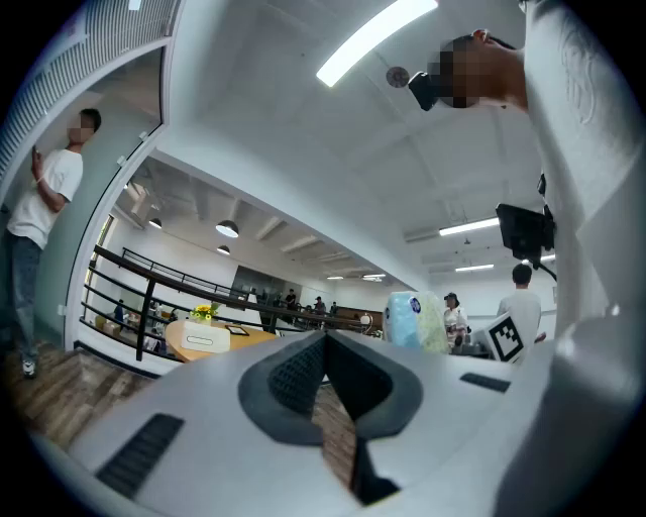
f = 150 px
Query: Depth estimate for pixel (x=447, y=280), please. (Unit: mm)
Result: 4679 millimetres from the camera.
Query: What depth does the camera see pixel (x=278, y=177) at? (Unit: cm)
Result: The camera is 181.9 centimetres from pixel (x=278, y=177).
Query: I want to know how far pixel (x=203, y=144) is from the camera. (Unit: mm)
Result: Roughly 1234 millimetres from the viewpoint.
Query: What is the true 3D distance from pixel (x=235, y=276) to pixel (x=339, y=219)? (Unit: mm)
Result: Just about 5187 millimetres.
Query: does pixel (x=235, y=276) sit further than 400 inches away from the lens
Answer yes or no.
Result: no
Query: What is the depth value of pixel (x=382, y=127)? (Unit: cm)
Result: About 182.1 centimetres from the camera.
